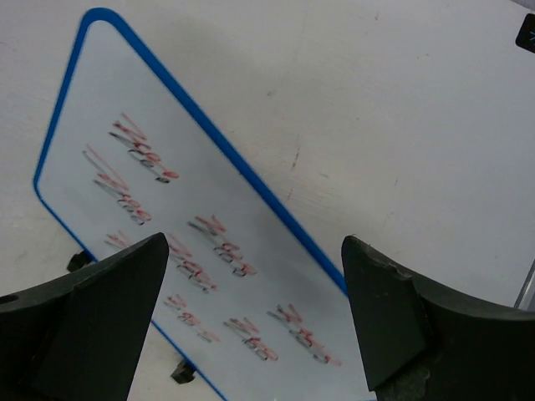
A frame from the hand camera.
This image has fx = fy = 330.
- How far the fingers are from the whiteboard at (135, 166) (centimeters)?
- 11.5 cm
